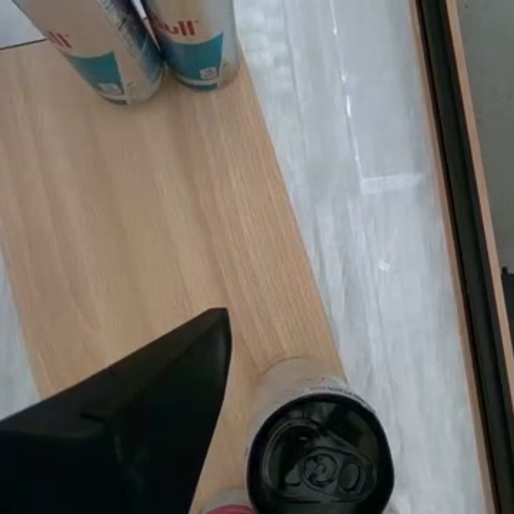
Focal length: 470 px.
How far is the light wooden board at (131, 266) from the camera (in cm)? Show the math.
Real span ~ 19.2 cm
Edge pixels: (17, 300), (293, 219)
Span in the image = sqrt((293 - 17)**2 + (300 - 219)**2) = 288 px
Distance = focal length * real span / span in the image = 470 * 19.2 / 288 = 31.3 cm
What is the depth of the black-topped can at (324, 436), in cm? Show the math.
Real span ~ 4.8 cm
Edge pixels: (250, 436), (386, 436)
Span in the image = 386 - 250 = 136 px
Distance = focal length * real span / span in the image = 470 * 4.8 / 136 = 16.6 cm
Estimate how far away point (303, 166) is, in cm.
38.5
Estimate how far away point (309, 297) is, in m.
0.328
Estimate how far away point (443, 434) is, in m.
0.371
